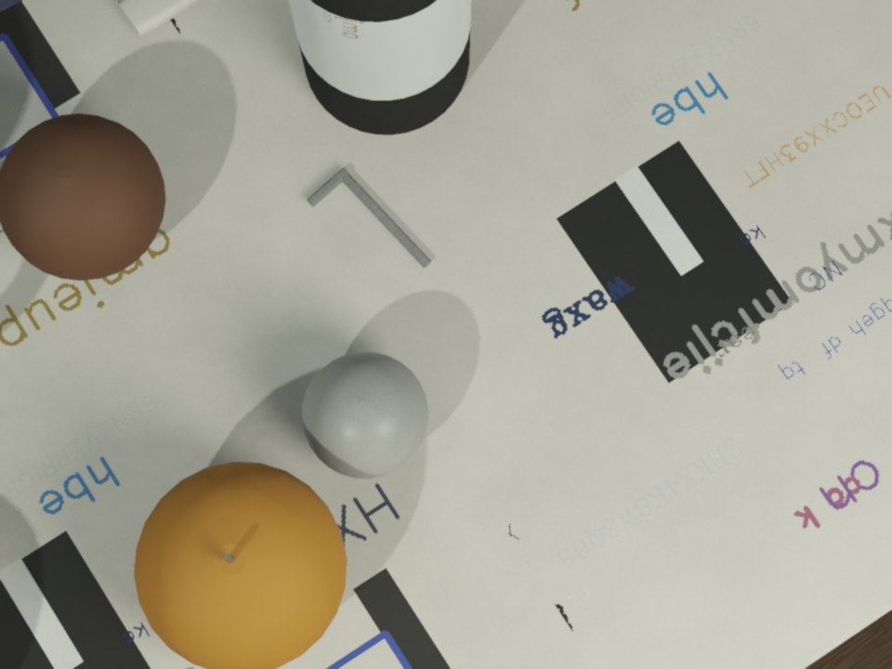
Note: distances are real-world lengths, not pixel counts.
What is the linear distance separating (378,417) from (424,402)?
0.021m

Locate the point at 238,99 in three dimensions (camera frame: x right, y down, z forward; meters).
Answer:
(-0.075, -0.084, 0.707)

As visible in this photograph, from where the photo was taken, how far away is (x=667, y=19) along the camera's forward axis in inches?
28.06

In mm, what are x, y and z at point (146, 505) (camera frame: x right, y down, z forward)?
(-103, 59, 679)

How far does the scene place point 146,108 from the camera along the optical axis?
70.7cm

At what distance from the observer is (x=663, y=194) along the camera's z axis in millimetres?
700

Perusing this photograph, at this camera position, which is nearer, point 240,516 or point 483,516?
point 240,516

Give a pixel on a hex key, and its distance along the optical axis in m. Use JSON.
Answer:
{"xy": [373, 209], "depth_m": 0.696}

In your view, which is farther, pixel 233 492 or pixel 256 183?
pixel 256 183

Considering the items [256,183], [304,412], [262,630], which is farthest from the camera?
[256,183]

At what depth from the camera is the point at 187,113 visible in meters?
0.706

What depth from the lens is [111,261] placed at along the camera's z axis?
2.161ft

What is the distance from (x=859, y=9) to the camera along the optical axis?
713 millimetres

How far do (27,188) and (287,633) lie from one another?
0.553 ft

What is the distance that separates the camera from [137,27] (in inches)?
27.79

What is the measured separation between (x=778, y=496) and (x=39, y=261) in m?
0.263

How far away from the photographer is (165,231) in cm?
69.8

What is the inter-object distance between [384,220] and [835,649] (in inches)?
30.89
